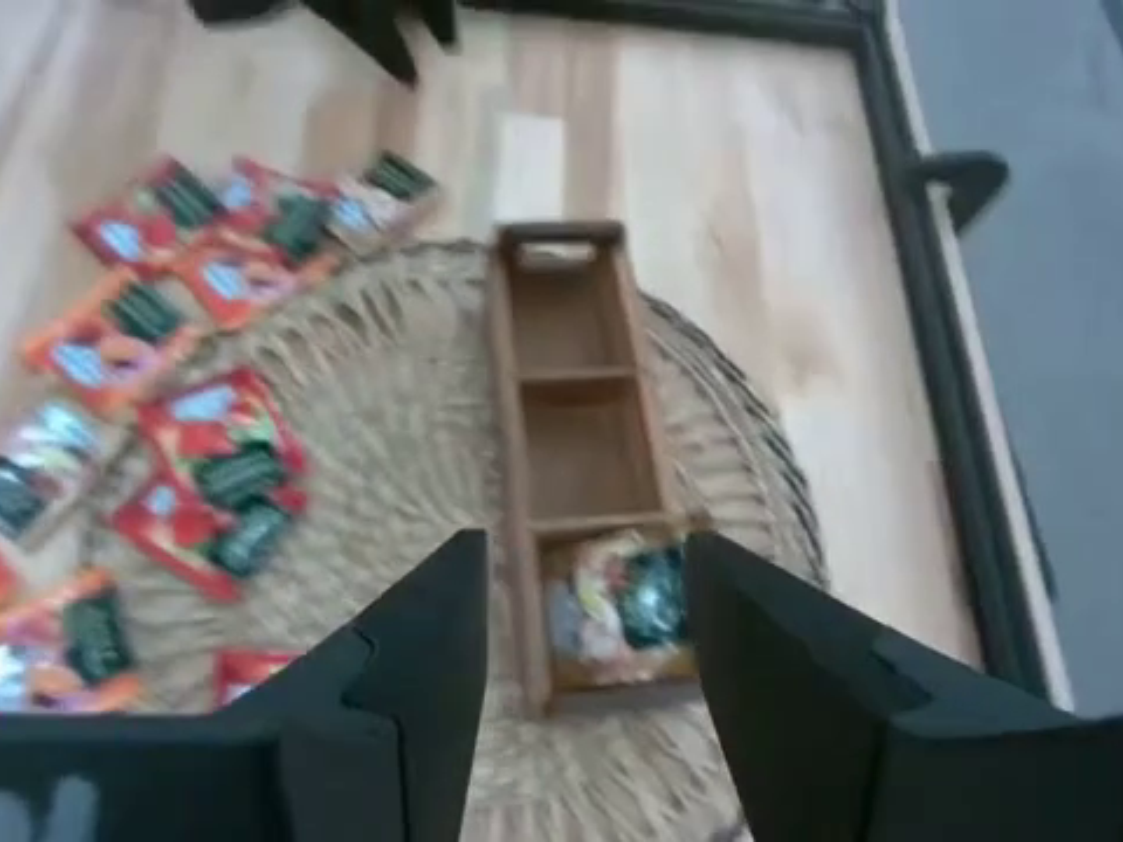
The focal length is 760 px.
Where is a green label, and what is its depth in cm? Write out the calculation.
Location: (99, 653)
Opposite edges: (84, 601), (106, 679)
Span in pixels = √((106 - 84)² + (679 - 601)²) = 81 px
Physical span ≈ 3.9 cm
Distance = focal length × physical span / span in pixels = 760 × 3.9 / 81 = 36.6 cm
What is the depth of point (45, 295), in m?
0.431
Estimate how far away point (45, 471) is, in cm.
38.6
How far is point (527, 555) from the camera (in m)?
0.338
